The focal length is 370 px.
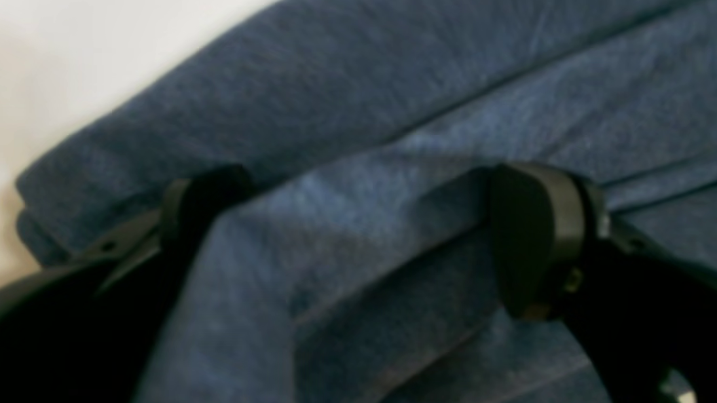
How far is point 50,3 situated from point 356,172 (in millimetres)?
108

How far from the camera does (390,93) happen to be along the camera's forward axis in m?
0.099

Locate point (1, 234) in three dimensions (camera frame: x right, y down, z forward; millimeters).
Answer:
(-119, 11, 128)

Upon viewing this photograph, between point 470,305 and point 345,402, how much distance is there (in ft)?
0.148

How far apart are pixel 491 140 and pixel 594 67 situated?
1.37 inches

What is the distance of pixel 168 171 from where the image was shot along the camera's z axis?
4.03 inches

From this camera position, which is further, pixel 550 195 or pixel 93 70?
pixel 93 70

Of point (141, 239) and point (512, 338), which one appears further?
point (512, 338)

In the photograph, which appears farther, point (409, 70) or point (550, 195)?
point (409, 70)

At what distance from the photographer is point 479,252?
107mm

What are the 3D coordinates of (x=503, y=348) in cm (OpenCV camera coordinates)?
(4.3, 4.4, 10.7)

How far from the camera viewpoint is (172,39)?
0.116 m

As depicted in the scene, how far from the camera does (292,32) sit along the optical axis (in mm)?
96

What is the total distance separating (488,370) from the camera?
0.350 ft

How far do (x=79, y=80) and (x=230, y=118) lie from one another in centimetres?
6.0

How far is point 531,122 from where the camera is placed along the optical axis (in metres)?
0.099

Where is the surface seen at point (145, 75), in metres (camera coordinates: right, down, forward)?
(-0.065, -0.038, 0.117)

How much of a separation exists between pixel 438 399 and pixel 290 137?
90 millimetres

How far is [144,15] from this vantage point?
11.6cm

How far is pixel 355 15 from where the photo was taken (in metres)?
0.095

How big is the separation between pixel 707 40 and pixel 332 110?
0.106 meters
